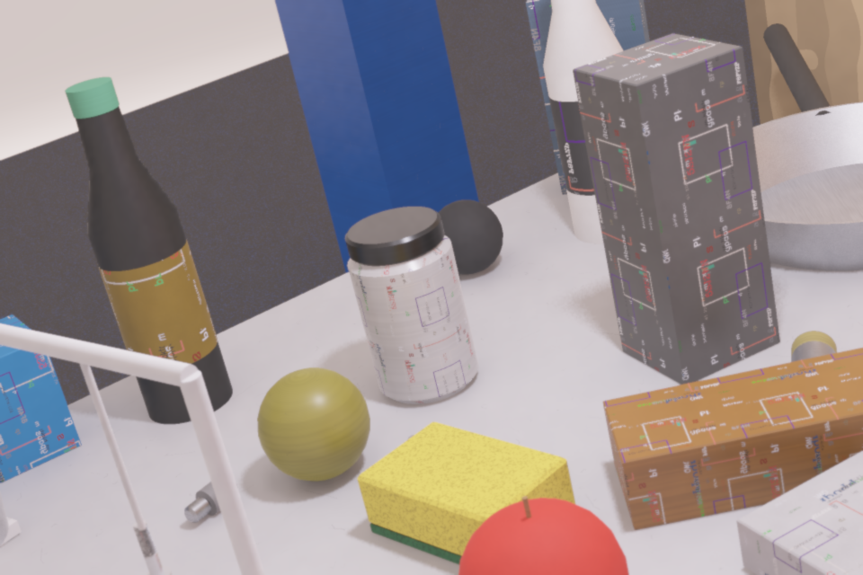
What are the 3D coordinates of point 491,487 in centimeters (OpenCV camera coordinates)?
(3.0, 10.2, 70.2)

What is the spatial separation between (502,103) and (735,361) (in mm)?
3716

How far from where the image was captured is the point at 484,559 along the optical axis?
1.970 feet

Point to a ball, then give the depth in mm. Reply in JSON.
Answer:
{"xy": [472, 234], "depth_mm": 1020}

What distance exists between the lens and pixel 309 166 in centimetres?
432.3

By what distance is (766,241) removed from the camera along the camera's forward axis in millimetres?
824

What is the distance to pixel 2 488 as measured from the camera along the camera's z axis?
898 millimetres

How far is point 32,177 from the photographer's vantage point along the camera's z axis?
492.1 centimetres

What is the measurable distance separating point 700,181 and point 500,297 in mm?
247

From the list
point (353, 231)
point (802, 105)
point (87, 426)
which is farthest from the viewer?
point (802, 105)

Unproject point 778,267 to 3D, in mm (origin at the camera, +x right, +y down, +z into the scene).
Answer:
(239, -14, 950)

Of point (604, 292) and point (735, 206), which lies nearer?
point (735, 206)

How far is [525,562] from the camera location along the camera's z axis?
23.19 inches

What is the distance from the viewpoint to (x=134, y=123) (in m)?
5.326

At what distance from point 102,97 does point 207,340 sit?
6.95 inches

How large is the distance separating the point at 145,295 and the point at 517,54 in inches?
167.71

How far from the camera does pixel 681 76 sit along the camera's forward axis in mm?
765

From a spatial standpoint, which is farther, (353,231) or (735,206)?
(353,231)
